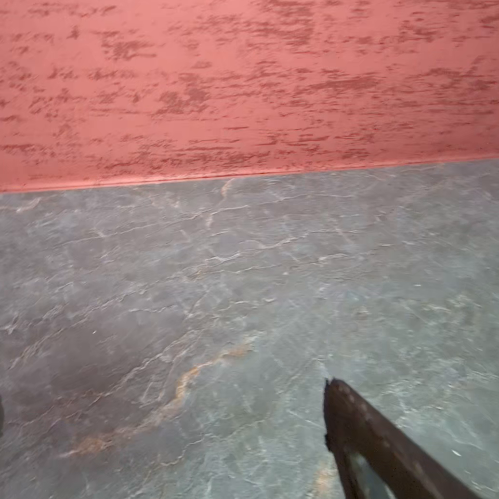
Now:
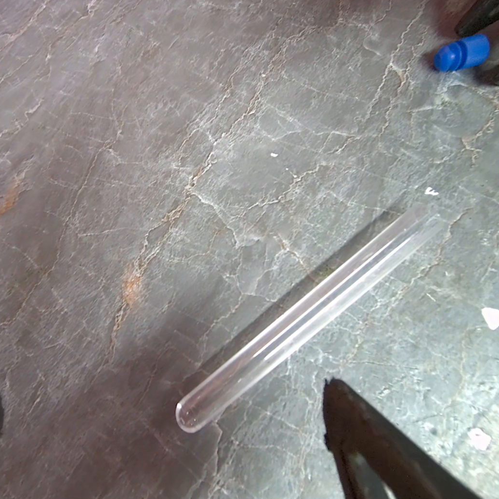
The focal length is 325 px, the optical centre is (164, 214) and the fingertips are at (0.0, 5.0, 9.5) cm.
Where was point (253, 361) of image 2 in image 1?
out of view
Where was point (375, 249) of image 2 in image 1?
out of view
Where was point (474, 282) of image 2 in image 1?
out of view
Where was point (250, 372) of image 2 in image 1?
out of view
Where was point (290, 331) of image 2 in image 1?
out of view
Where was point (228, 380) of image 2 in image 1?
out of view
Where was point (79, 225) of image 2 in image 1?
[288, 402]
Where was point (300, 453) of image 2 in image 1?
out of view
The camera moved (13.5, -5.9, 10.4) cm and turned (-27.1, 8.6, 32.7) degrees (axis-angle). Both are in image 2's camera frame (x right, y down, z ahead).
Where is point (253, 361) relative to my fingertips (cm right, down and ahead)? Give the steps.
In image 1: out of view, so can't triangulate
Depth ~ 15.1 cm
Right of the camera ~ 4.1 cm
Down from the camera ~ 6.4 cm
From the fingertips = (right, down, depth) - fingertips = (4.1, 6.4, 15.1) - (0.0, 5.0, 9.5) = (4.1, 1.4, 5.6) cm
Is that point where the fingertips would close? no
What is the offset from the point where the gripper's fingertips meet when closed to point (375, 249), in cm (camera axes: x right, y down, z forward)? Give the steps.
In image 1: out of view, so can't triangulate
Depth ~ 15.8 cm
Right of the camera = (x - centre x) * depth / focal length = (375 - 164) * 15.8 / 325 = 10.3 cm
Down from the camera = (y - centre y) * depth / focal length = (249 - 214) * 15.8 / 325 = 1.7 cm
From the fingertips = (right, down, depth) - fingertips = (10.3, 1.7, 15.8) - (0.0, 5.0, 9.5) = (10.3, -3.3, 6.3) cm
Is that point where the fingertips would close? no
